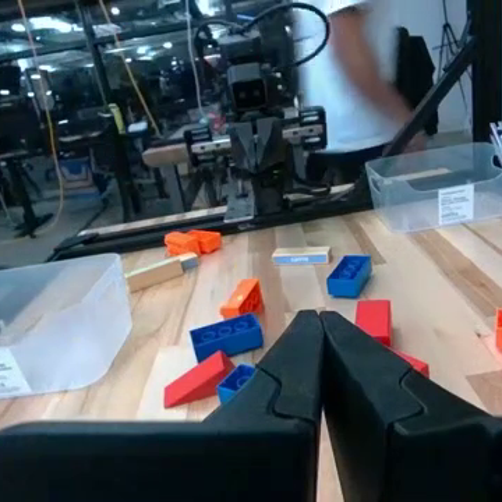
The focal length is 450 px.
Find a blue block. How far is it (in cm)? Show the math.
Pixel: (232, 335)
Endpoints: (193, 348), (260, 328)
Size in pixels = sqrt((260 - 193)**2 + (348 - 328)**2) = 70 px
True size ~ 5.6 cm
Depth = focal length * true size / size in pixels = 450 * 5.6 / 70 = 36.0 cm
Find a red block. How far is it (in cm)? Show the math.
Pixel: (197, 382)
Endpoints: (165, 406), (230, 363)
Size in pixels = sqrt((230 - 165)**2 + (406 - 363)**2) = 78 px
True size ~ 5.6 cm
Depth = focal length * true size / size in pixels = 450 * 5.6 / 78 = 32.3 cm
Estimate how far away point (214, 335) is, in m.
0.376
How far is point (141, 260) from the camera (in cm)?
57.9
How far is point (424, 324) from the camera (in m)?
0.368
